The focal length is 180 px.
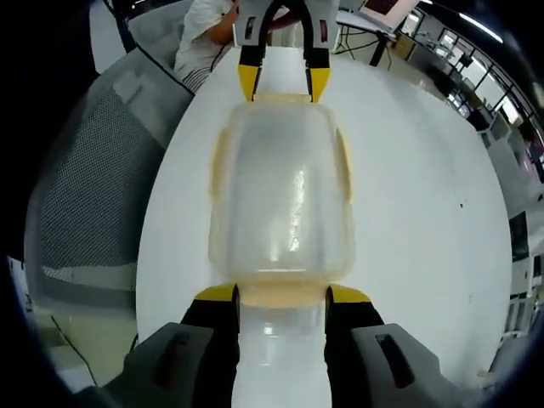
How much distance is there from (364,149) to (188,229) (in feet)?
0.941

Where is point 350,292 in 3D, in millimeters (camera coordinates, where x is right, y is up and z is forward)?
(43, -51, 92)

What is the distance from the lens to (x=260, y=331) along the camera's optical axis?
0.169 metres

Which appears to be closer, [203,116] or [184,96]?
[203,116]

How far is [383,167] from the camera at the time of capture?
0.828ft

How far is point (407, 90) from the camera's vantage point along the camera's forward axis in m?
0.384

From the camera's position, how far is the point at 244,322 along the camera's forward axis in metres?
0.171

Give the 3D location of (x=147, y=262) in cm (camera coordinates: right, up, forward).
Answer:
(-17.4, -7.3, 18.4)

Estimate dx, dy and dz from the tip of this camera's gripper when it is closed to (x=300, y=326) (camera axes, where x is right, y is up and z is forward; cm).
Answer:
(1.4, -8.2, 4.5)

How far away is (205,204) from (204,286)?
0.102m

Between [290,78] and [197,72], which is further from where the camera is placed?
[197,72]

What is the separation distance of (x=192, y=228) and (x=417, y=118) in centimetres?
55.3

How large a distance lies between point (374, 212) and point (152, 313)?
33.2 cm

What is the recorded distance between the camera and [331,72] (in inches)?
13.76

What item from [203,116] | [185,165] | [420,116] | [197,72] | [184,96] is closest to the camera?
[185,165]

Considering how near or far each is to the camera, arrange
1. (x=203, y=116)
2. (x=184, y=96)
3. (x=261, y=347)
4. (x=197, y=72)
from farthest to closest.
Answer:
(x=197, y=72) → (x=184, y=96) → (x=203, y=116) → (x=261, y=347)

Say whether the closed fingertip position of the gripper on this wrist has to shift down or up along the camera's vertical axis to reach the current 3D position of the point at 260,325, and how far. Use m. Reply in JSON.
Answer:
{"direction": "down", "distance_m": 0.079}

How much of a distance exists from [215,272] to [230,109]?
0.261m

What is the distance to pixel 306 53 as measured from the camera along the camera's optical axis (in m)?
0.127

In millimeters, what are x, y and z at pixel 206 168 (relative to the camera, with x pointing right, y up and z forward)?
(-99, 53, 232)

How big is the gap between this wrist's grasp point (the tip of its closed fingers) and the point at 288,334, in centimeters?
10.0

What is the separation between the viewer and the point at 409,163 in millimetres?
263

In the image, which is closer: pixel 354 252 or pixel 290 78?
pixel 354 252

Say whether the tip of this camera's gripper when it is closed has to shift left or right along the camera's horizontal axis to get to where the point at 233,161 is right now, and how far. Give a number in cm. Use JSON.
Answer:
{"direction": "left", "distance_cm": 6.3}

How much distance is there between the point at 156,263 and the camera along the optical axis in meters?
0.185

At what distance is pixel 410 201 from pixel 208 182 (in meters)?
0.307

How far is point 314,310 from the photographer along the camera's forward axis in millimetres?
180
